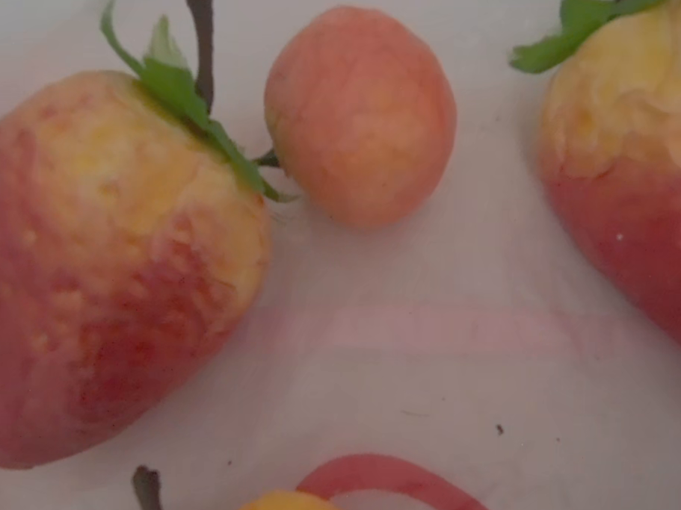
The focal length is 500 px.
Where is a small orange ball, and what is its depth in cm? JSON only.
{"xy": [360, 115], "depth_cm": 9.5}
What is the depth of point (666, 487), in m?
0.103
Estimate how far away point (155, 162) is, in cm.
8.3
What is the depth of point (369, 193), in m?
0.102
